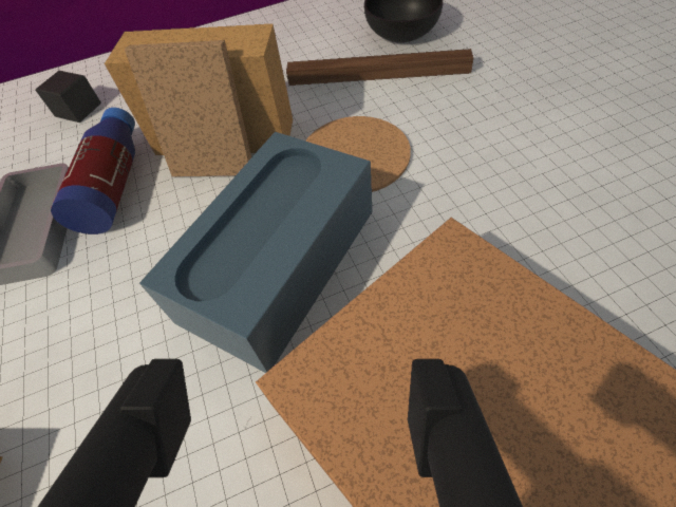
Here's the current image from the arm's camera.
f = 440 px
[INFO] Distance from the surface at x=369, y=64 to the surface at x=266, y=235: 26.5 centimeters
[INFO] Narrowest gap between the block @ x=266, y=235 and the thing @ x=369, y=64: 15.1 centimeters
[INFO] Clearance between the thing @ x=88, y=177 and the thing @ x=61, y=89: 6.0 centimeters
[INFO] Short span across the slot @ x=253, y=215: 4.3 centimeters
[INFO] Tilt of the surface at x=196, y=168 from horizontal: 77°
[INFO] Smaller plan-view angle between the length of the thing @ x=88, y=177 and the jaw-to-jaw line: 87°
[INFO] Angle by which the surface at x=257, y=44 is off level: 0°
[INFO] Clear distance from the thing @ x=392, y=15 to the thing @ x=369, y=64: 3.3 centimeters
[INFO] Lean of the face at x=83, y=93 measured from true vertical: 0°
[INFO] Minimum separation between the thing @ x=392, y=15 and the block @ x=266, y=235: 22.7 centimeters
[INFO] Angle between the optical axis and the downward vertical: 36°
